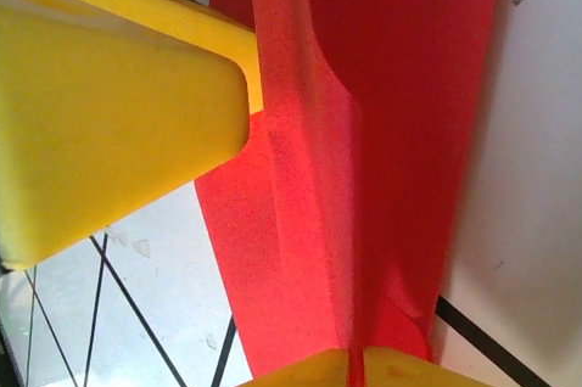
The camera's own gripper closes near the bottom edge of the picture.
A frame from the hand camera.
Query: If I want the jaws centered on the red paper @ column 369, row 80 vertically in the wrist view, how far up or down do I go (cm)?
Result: up 5.0
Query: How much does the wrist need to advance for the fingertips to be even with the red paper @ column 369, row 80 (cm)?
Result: 2.8
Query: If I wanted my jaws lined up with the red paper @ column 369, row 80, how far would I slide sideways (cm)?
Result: right 0.3
